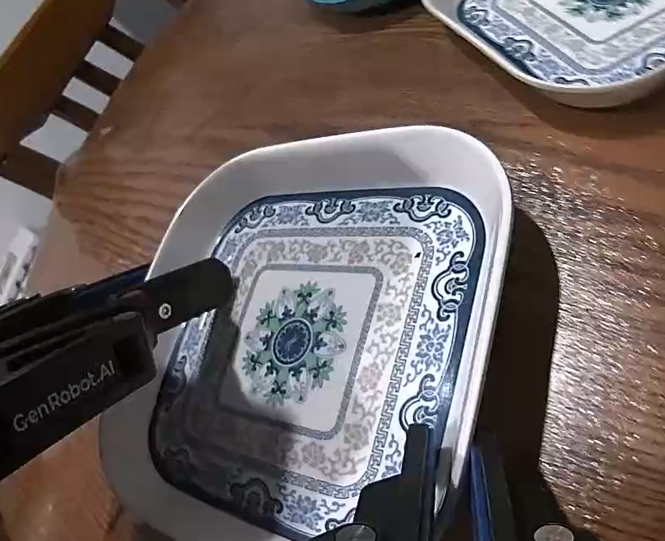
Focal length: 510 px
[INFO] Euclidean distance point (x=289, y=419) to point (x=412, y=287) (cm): 5.7
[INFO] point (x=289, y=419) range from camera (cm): 15.6
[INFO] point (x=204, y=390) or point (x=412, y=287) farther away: point (x=204, y=390)
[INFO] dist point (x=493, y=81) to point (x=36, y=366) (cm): 19.4
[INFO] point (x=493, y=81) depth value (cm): 19.8
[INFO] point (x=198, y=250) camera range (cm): 21.3
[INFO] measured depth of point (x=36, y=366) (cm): 10.0
